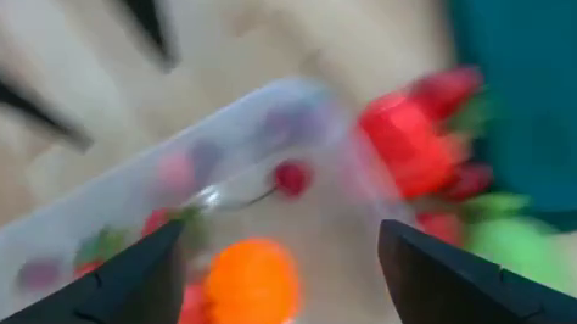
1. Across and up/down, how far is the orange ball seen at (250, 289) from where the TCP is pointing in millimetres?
15 mm to the left, 66 mm down
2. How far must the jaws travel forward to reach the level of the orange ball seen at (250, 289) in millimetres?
64 mm
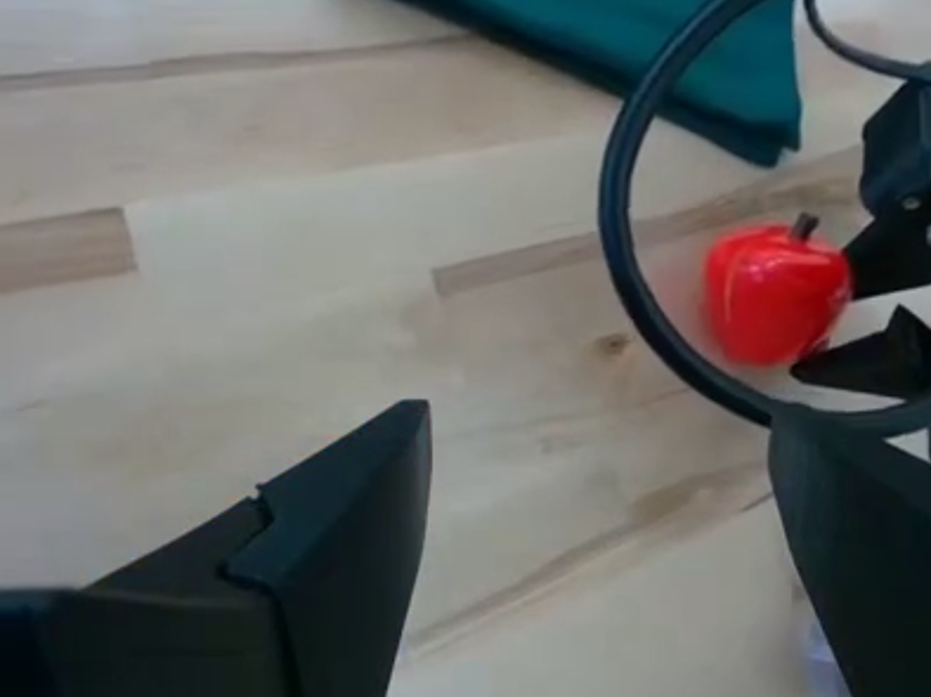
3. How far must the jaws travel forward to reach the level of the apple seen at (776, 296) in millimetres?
186 mm
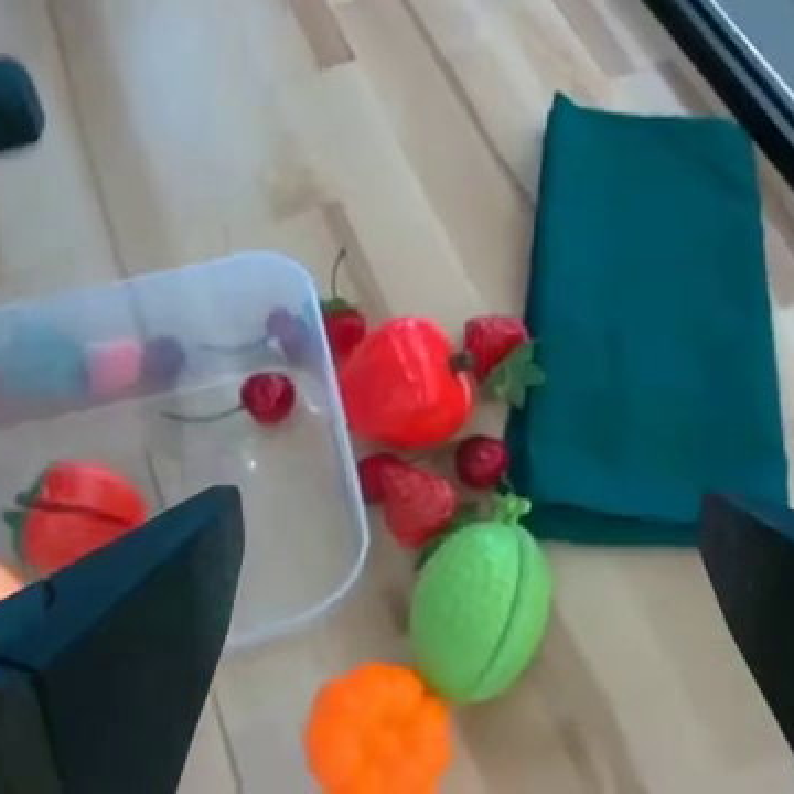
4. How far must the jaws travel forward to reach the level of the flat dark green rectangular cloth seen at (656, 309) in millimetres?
245 mm
